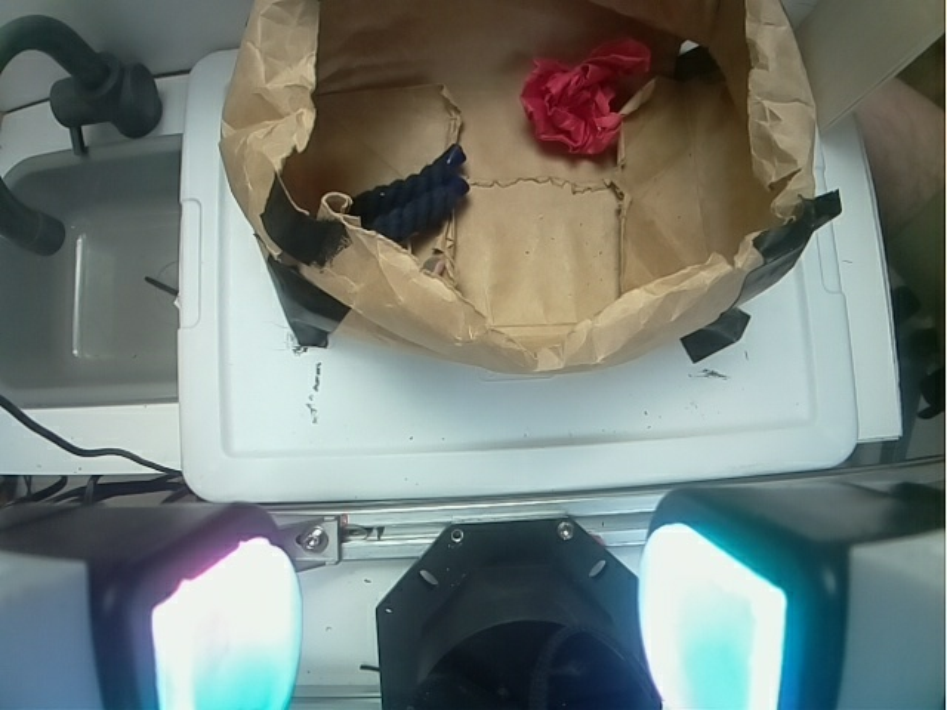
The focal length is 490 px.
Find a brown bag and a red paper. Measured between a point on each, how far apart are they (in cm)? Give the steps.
Brown bag: at (586, 262), depth ≈ 29.2 cm
Red paper: at (567, 99), depth ≈ 27.0 cm
Gap across the image ≈ 9.0 cm
Depth gap = 29.2 − 27.0 = 2.2 cm
Distance = √(gap across the image² + depth gap²) = √(9.0² + 2.2²) = 9.3 cm
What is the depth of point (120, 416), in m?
0.314
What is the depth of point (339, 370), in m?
0.289
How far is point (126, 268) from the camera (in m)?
0.383
